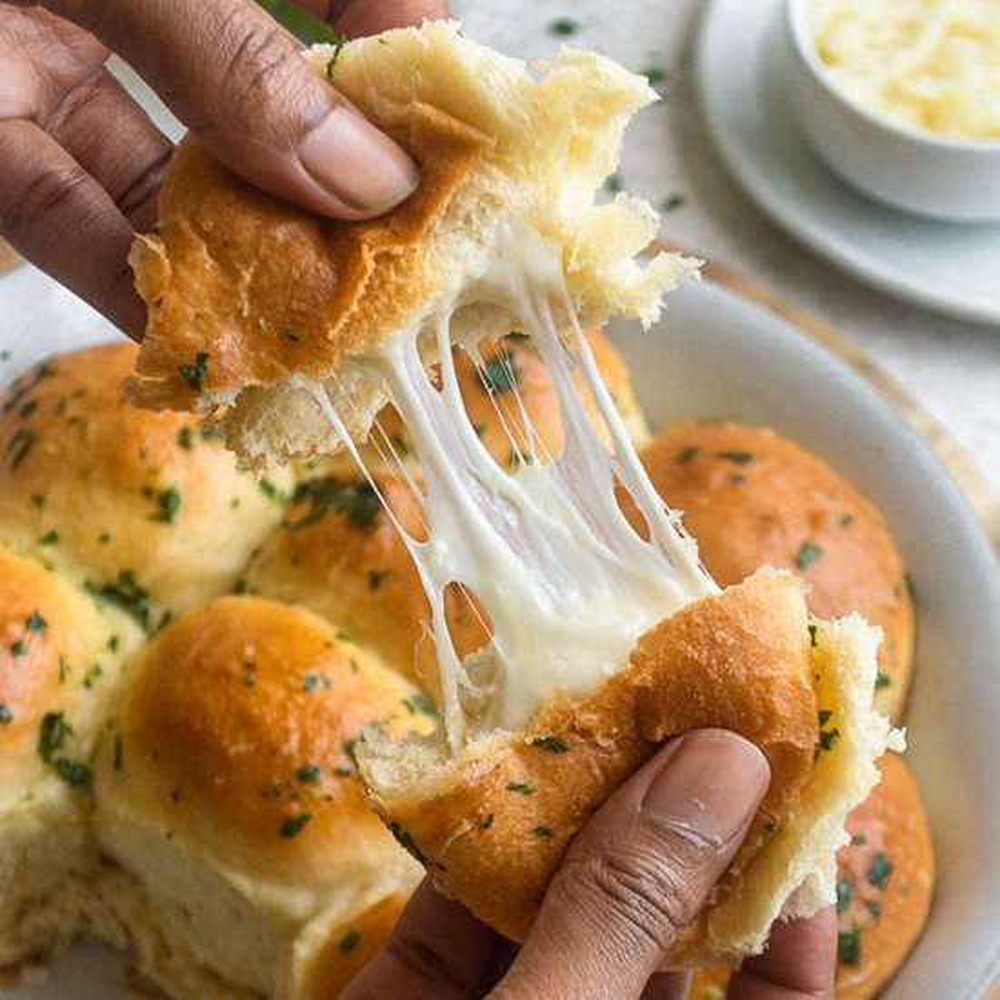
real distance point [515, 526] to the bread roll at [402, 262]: 4.6 cm
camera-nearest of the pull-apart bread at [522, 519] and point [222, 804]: The pull-apart bread at [522, 519]
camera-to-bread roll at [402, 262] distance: 30.9 cm
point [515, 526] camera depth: 32.4 cm
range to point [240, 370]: 30.6 cm
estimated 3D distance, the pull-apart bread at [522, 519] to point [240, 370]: 5.1 cm
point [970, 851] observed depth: 42.0 cm
